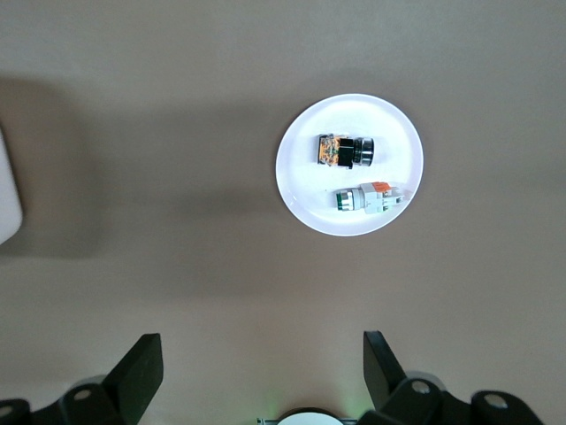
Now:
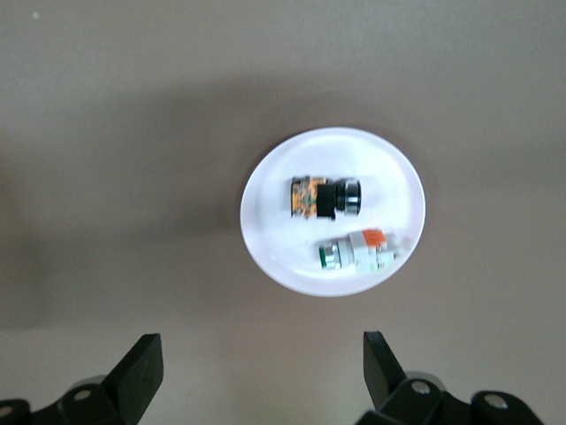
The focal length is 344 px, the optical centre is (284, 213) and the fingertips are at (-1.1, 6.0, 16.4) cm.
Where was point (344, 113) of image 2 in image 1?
[364, 84]
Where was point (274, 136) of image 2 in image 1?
[307, 100]
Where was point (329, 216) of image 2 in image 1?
[347, 165]
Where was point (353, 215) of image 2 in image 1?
[366, 166]
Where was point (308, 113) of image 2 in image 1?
[335, 83]
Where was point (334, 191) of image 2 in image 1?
[353, 146]
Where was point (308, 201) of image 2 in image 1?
[332, 151]
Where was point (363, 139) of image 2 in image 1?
[378, 106]
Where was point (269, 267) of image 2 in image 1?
[294, 209]
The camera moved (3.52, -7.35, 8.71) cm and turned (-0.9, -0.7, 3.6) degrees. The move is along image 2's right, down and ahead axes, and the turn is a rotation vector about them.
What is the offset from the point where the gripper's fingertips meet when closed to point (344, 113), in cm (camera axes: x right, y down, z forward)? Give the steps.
In image 1: (364, 84)
Lens distortion: small
Without the rotation = (364, 84) rotated by (0.9, 0.7, -3.6) degrees = (360, 72)
Disparity in y = 72 − 113 = -41 px
Pixels from centre = 72 − 213 = -141 px
Depth = (focal length × move down − pixels from centre × move ahead) ÷ disparity = (344 × (-7.35) − (-141) × 8.71) ÷ (-41) = (-2528.4 − (-1228.11)) ÷ (-41) = -1300.29 ÷ (-41) = 31.7 cm
Right of the camera = (x − centre x) × depth ÷ focal length = (344 − 284) × 31.7 ÷ 344 = 5.5 cm
Down from the camera = (y − centre y) × depth ÷ focal length = (113 − 213) × 31.7 ÷ 344 = -9.2 cm
Offset = (right, down, depth) − fingertips = (5.5, -9.2, 31.7) − (-1.1, 6.0, 16.4) = (6.6, -15.2, 15.3) cm
Between the fingers? no
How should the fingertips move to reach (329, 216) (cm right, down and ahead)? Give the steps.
In image 1: (347, 165)
Lens distortion: small
Without the rotation = (347, 165) rotated by (0.9, 0.7, -3.6) degrees = (348, 155)
Disparity in y = 155 − 216 = -61 px
Pixels from centre = 155 − 213 = -58 px
Depth = (focal length × move down − pixels from centre × move ahead) ÷ disparity = (344 × (-7.35) − (-58) × 8.71) ÷ (-61) = (-2528.4 − (-505.18)) ÷ (-61) = -2023.22 ÷ (-61) = 33.2 cm
Right of the camera = (x − centre x) × depth ÷ focal length = (329 − 284) × 33.2 ÷ 344 = 4.3 cm
Down from the camera = (y − centre y) × depth ÷ focal length = (216 − 213) × 33.2 ÷ 344 = 0.3 cm
Offset = (right, down, depth) − fingertips = (4.3, 0.3, 33.2) − (-1.1, 6.0, 16.4) = (5.4, -5.7, 16.8) cm
Between the fingers? no
